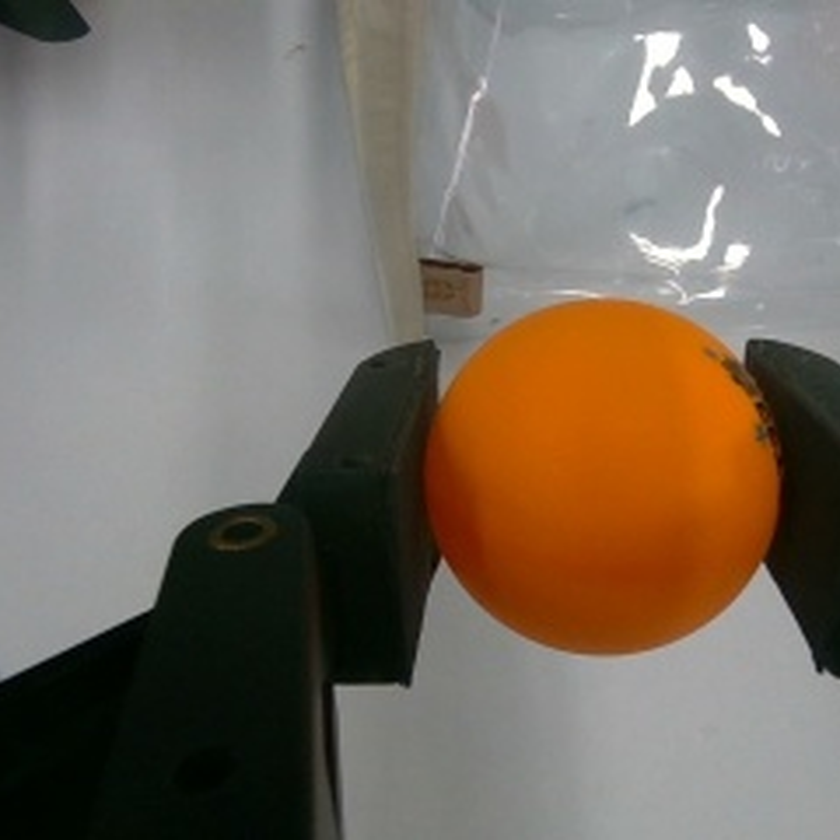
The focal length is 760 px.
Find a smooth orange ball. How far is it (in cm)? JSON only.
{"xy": [603, 481], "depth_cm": 8.1}
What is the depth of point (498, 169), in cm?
27.3
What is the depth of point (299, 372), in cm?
26.2
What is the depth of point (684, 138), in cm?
26.9
